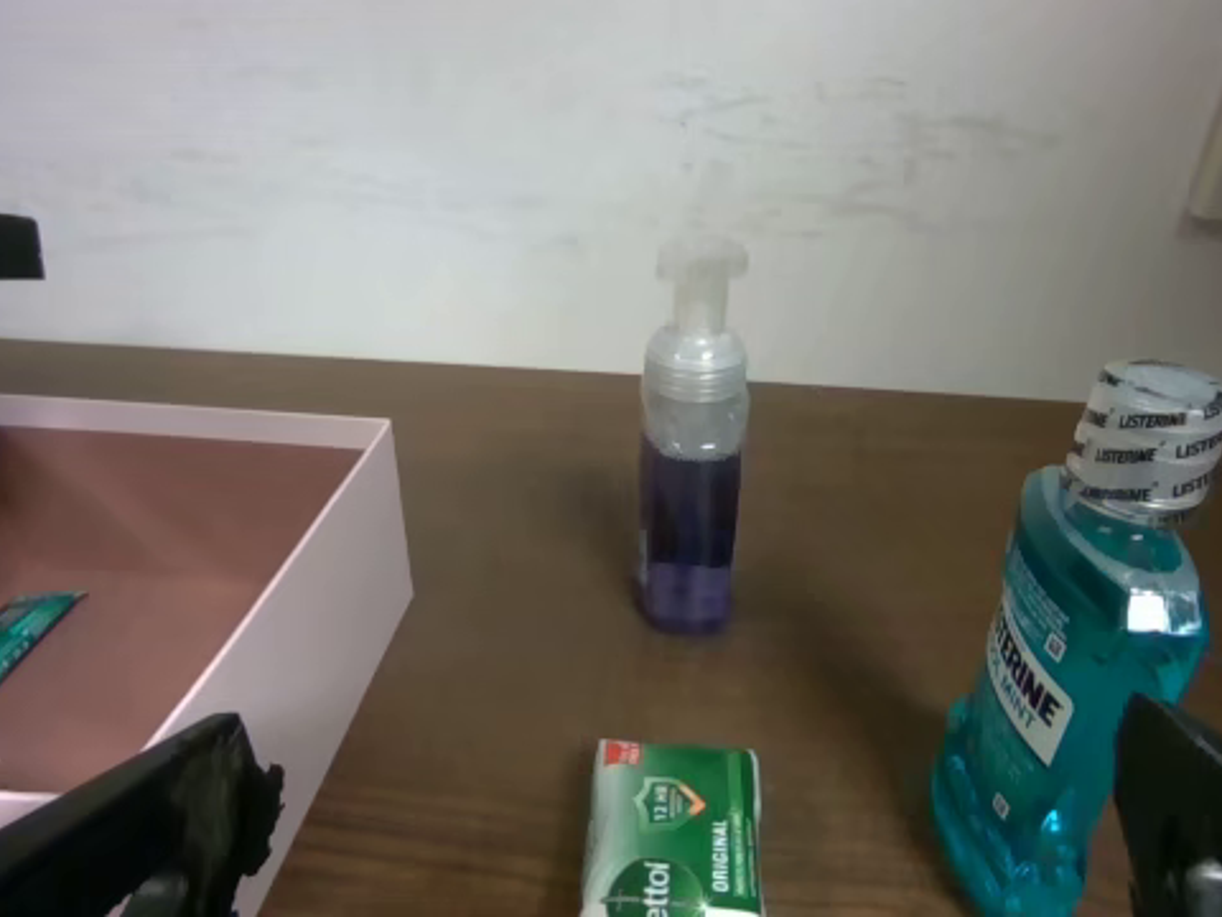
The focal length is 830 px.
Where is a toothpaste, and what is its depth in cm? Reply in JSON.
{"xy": [673, 841], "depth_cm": 24.3}
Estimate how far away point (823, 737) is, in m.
0.323
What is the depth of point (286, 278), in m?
0.615
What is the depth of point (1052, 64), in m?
0.528
